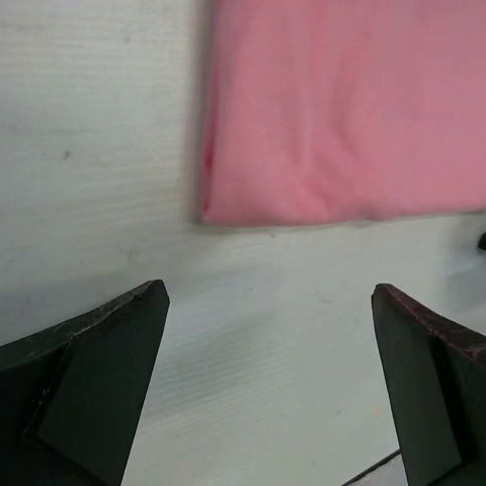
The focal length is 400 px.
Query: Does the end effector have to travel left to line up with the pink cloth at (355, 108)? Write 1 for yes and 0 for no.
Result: 0
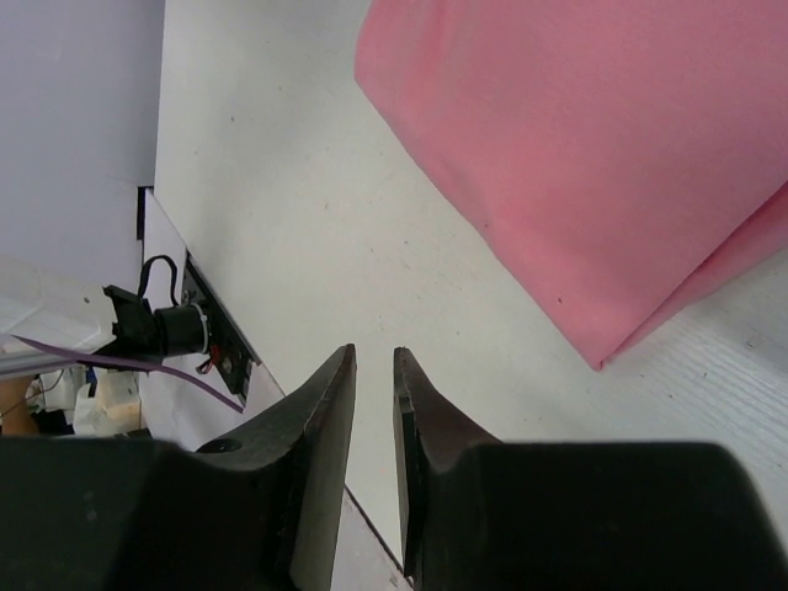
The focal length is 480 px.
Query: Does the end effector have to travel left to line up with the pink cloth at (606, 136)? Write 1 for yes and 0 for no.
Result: 0
